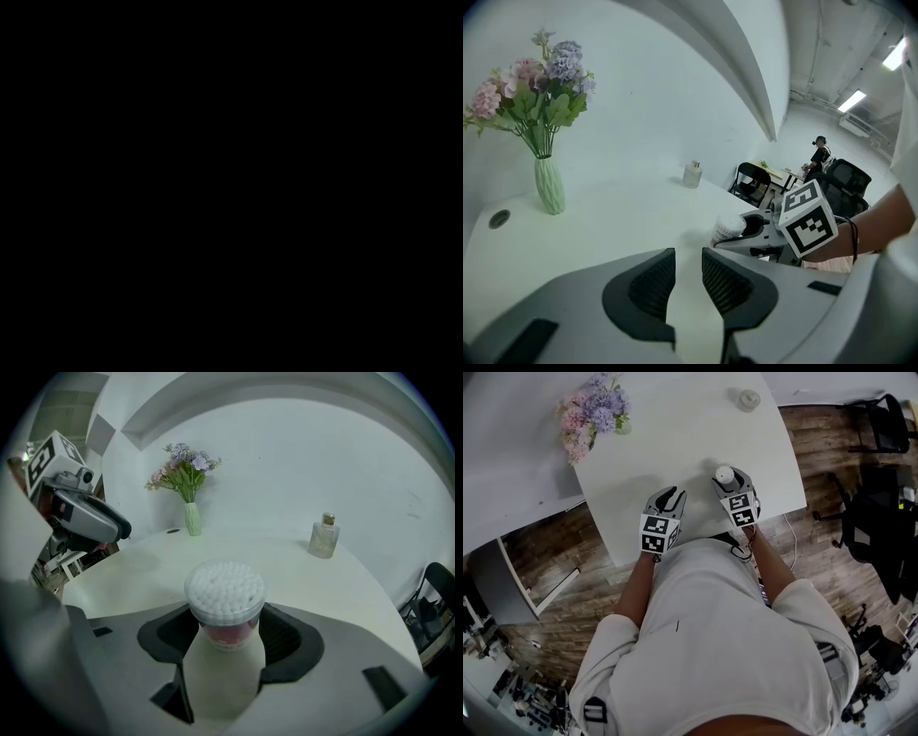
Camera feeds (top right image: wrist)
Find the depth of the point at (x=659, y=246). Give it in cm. 22 cm
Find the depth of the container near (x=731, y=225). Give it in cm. 21 cm
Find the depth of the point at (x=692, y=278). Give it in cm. 18 cm
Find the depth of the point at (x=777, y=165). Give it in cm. 375 cm
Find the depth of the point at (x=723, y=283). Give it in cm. 7 cm
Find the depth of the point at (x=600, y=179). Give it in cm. 35 cm
